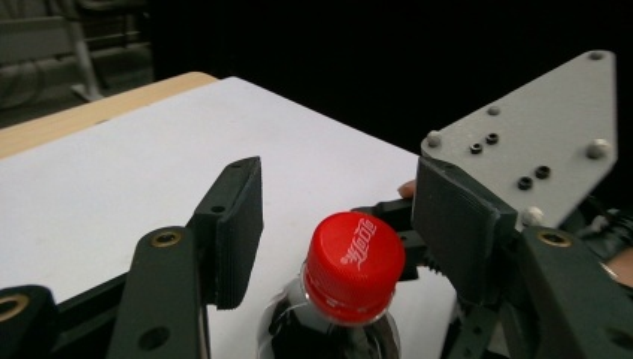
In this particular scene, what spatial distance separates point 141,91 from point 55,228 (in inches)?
12.23

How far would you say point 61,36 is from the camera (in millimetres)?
1560

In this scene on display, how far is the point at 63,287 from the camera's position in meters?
0.265

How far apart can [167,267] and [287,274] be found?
0.265 meters

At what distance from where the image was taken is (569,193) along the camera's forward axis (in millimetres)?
111

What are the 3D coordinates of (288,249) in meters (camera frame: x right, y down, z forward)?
(-0.029, 0.072, 0.339)

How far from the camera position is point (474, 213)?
0.253 ft

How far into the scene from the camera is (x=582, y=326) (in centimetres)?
4.8

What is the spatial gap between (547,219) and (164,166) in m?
0.393

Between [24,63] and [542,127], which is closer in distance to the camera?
[542,127]

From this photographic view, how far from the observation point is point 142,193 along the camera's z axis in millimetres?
358

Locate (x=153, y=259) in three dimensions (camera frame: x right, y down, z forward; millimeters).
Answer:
(-32, 16, 63)

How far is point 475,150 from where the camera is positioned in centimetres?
12.8

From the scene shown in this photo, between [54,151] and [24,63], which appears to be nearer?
[54,151]

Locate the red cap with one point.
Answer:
[354,259]

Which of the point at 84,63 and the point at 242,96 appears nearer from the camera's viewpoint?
the point at 242,96

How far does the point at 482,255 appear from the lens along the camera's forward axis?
75 millimetres

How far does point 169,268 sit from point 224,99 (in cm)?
53.0
